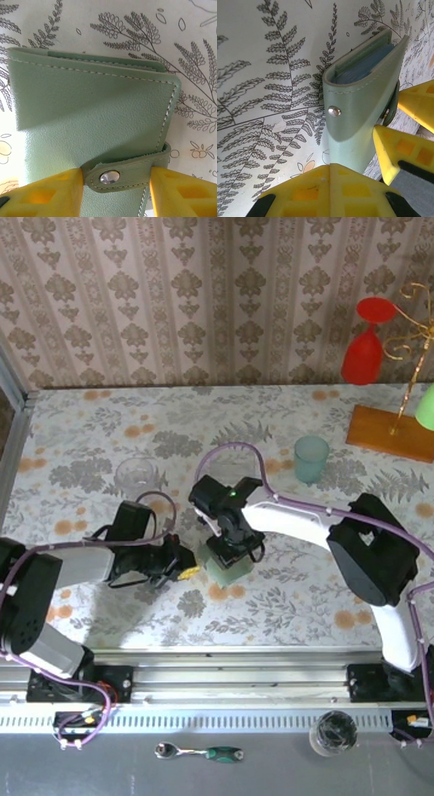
To line up on the card holder at [90, 108], the camera view shows the gripper should go up.
The distance between the camera and the card holder at [90, 108] comes out to 3.1 in.
